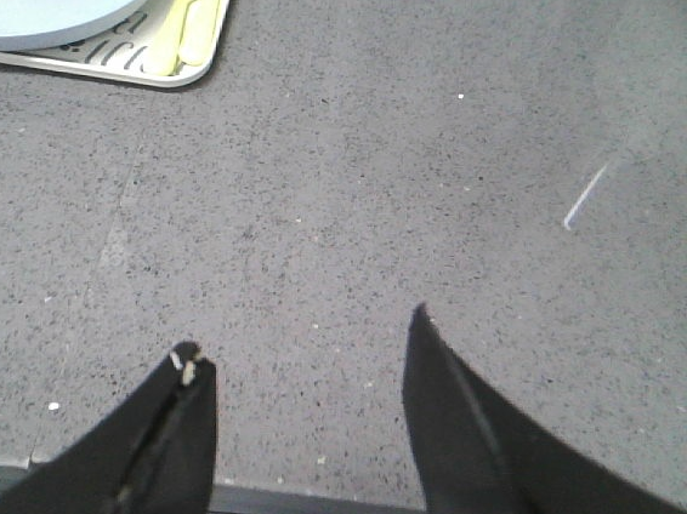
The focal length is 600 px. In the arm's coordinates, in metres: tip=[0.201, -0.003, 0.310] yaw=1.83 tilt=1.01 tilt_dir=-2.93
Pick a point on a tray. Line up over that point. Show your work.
Tray: pixel (111, 55)
Where the gripper would land: below the image
Gap right in the image ≈ -0.130 m
Gap up in the image ≈ 0.323 m
Image right, in the arm's axes = (cos(yaw), sin(yaw)) = (cos(1.83), sin(1.83)) = (-0.256, 0.967)
Image up, in the arm's axes = (-sin(yaw), cos(yaw)) = (-0.967, -0.256)
Move = gap right * image right + gap up * image up = -0.130 * (-0.256, 0.967) + 0.323 * (-0.967, -0.256) = (-0.279, -0.208) m
New position = tip + move = (0.201, -0.003) + (-0.279, -0.208) = (-0.078, -0.211) m
Distance to move = sqrt((-0.279)^2 + (-0.208)^2) = 0.348 m
Lined up before the move (within 0.02 m)? 0.348 >= 0.02, so no
